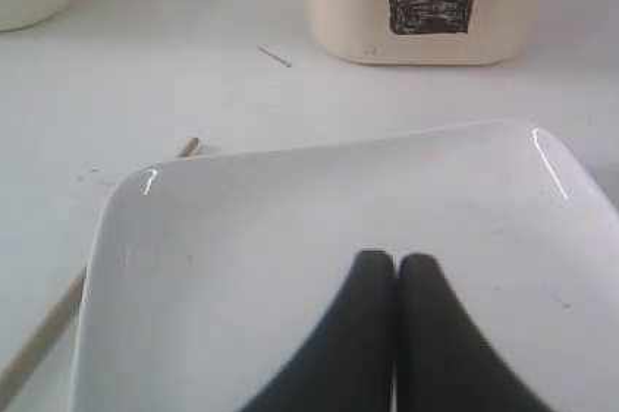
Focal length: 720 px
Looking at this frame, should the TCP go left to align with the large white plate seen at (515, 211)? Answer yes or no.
No.
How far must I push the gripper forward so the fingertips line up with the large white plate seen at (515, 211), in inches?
9.3
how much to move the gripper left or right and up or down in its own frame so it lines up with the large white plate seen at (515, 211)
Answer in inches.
right: 2.6 and down: 4.4
